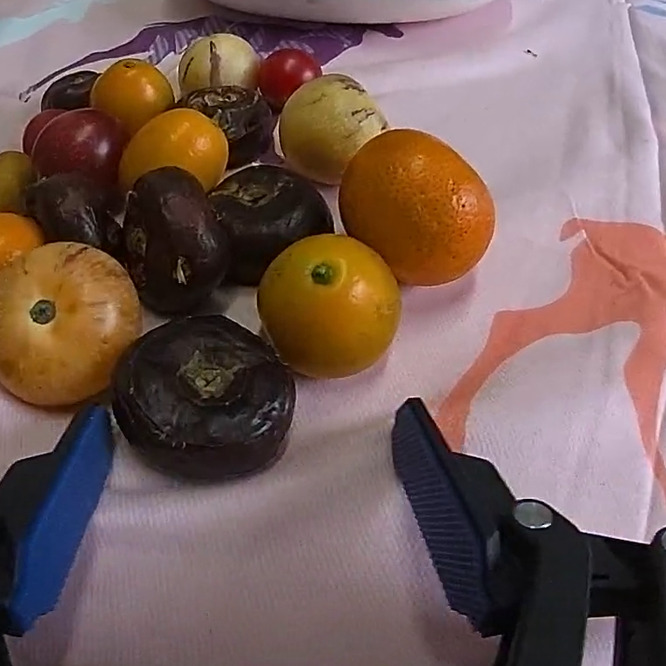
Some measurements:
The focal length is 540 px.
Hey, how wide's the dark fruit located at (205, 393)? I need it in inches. 1.6in.
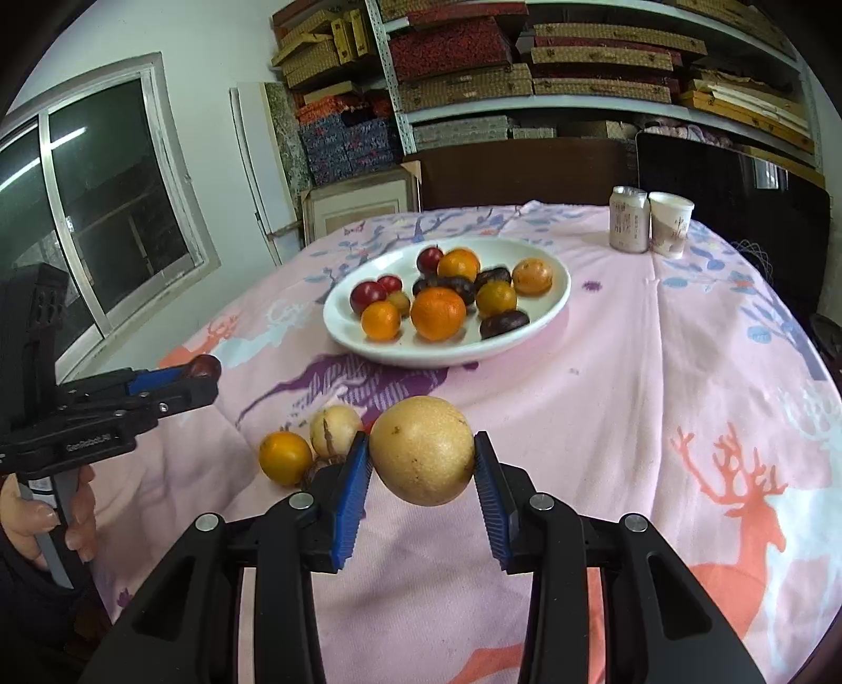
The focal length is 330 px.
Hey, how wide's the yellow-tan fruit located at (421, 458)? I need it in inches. 1.4in.
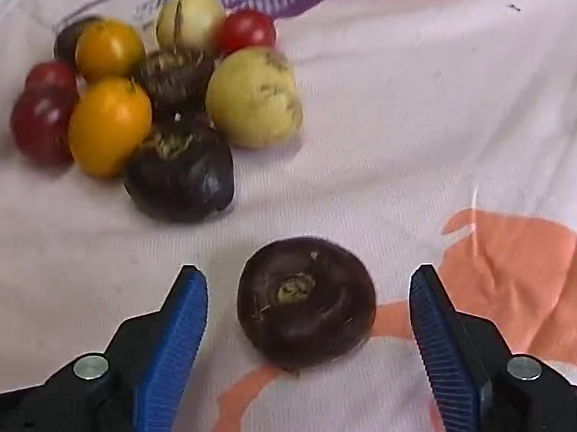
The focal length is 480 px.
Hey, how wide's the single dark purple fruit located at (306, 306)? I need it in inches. 1.6in.
